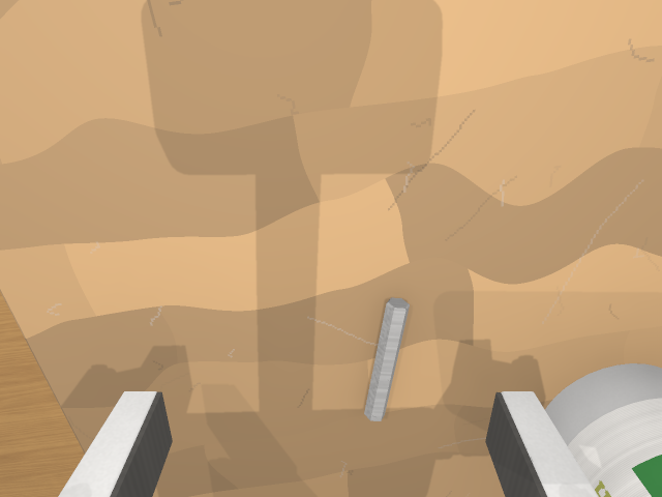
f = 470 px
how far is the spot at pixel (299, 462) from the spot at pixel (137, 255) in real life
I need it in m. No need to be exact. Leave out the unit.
0.09

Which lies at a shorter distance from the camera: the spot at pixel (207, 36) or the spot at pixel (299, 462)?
spot at pixel (207, 36)

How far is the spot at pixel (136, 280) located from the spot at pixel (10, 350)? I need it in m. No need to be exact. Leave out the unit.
1.39

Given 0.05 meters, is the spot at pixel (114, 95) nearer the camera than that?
No.

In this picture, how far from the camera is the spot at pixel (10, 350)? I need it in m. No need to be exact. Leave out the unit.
1.24

